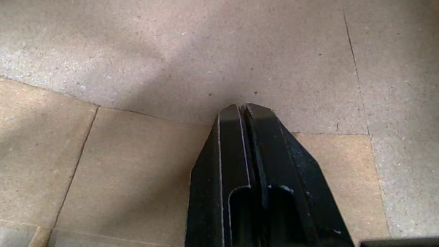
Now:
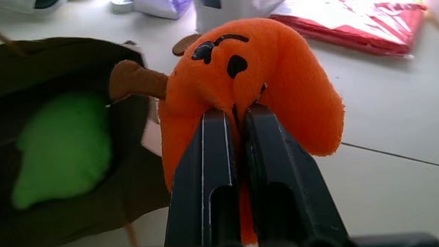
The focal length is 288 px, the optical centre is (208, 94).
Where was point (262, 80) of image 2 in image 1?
moved
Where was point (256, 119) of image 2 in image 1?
on the gripper
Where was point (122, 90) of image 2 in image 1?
moved
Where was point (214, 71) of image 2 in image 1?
moved
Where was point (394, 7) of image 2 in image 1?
out of view
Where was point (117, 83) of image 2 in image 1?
moved
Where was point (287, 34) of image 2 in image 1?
moved
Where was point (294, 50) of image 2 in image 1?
moved
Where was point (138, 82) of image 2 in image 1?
moved
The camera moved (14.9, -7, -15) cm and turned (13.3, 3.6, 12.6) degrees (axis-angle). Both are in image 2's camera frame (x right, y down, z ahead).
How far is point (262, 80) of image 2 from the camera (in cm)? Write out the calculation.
In image 1: it moved, so can't triangulate
Estimated depth ≈ 10.5 cm
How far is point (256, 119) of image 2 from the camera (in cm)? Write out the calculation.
In image 1: it moves with the camera, so can't triangulate
Estimated depth ≈ 8.6 cm
